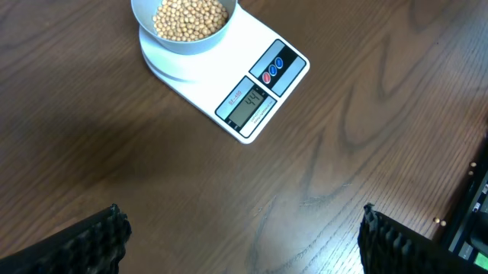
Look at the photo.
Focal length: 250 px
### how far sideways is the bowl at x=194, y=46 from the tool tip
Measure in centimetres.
left by 6.0

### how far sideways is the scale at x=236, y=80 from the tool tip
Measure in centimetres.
left by 1.2

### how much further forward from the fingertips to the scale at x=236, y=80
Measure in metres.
0.259

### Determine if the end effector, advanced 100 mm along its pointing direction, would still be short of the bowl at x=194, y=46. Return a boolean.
True

